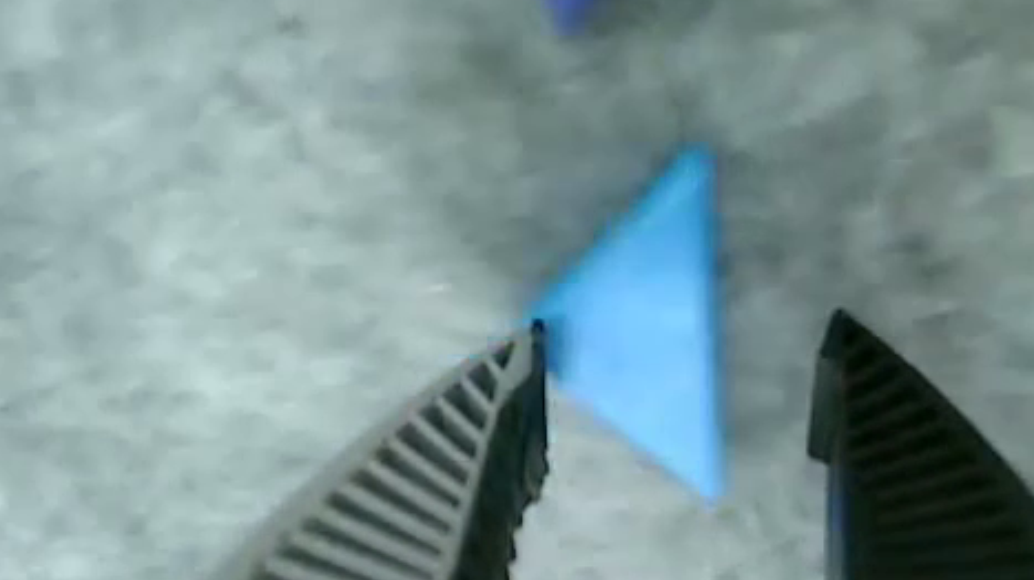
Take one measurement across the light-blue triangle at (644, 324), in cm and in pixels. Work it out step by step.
Actual span ≈ 2.0 cm
Edges: (550, 327), (718, 322)
Apparent span = √((718 − 550)² + (327 − 322)²) = 168 px
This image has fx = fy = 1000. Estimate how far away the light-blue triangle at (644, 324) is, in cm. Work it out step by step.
Depth = focal length × actual span / apparent span = 1000 × 2.0 / 168 = 11.9 cm
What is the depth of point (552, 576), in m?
0.144
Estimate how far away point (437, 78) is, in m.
0.114
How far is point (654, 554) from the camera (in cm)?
14.3
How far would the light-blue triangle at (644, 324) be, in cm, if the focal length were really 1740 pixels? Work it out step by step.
Depth = focal length × actual span / apparent span = 1740 × 2.0 / 168 = 20.7 cm
